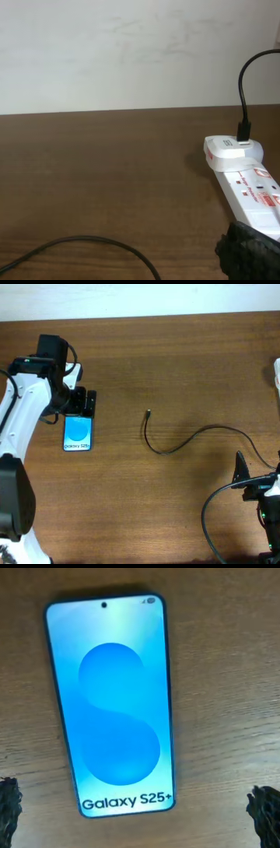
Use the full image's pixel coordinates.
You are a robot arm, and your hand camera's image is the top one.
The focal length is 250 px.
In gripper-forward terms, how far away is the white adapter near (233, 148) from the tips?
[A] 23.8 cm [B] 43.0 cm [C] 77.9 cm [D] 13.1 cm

A

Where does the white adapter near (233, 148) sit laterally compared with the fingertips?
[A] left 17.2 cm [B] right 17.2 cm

B

